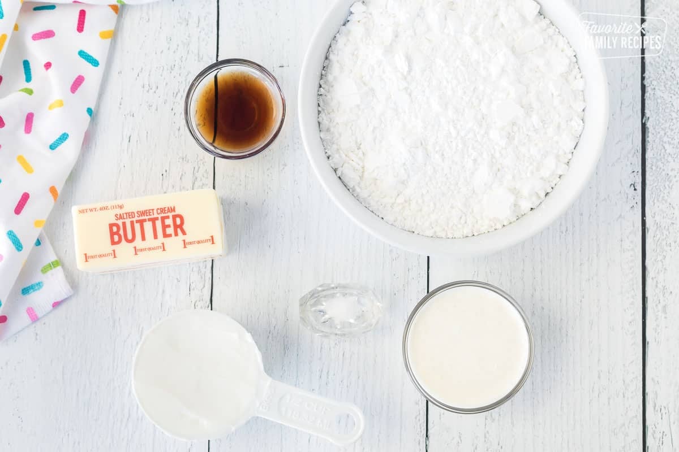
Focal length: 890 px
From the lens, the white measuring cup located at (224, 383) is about 48.5cm away.
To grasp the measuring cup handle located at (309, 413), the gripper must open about 2.0cm.
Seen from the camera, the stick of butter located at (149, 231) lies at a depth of 47.8cm.
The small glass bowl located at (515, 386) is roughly 7.1cm across.
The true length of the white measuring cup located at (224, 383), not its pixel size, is 13.0cm.
